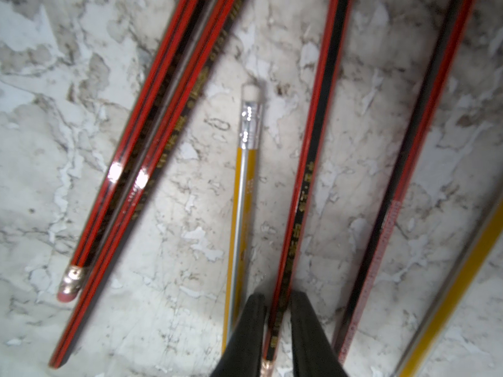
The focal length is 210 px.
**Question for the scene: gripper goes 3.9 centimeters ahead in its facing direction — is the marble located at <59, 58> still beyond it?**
No.

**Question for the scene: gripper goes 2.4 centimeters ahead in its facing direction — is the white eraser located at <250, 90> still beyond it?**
No.

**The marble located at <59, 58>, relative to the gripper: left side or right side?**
left

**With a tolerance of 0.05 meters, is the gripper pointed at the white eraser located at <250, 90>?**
No.

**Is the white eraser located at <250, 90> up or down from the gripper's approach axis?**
Up.

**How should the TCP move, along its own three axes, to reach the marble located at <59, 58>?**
7.2 centimeters left, 9.2 centimeters up and 1.9 centimeters forward.

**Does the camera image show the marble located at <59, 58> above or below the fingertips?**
Above.

